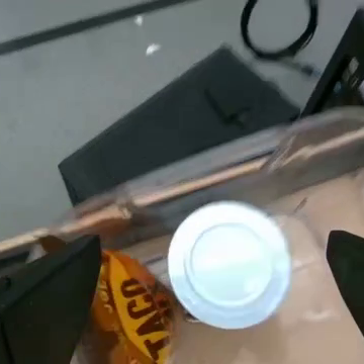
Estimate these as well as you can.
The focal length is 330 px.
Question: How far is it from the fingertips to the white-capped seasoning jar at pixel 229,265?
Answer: Estimated at 1.7 cm.

